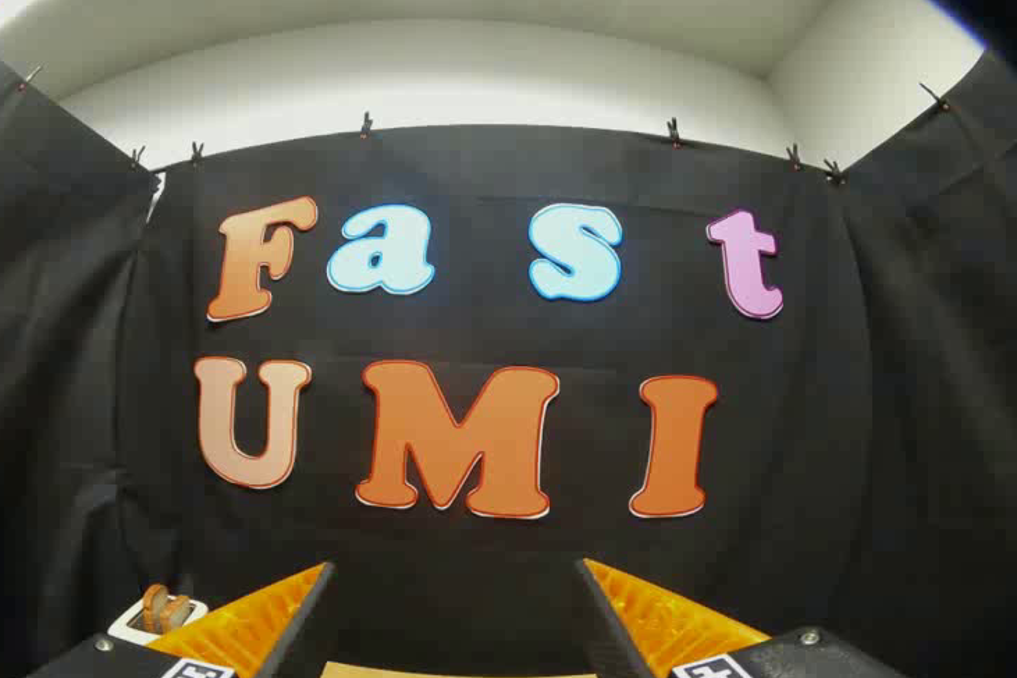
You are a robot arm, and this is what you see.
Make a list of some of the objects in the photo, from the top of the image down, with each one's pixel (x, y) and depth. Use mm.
orange letter: [258, 240]; 949 mm
purple letter: [742, 244]; 825 mm
blue letter: [580, 262]; 855 mm
blue letter: [395, 262]; 899 mm
orange letter: [219, 377]; 912 mm
orange letter: [678, 404]; 805 mm
orange letter: [501, 432]; 828 mm

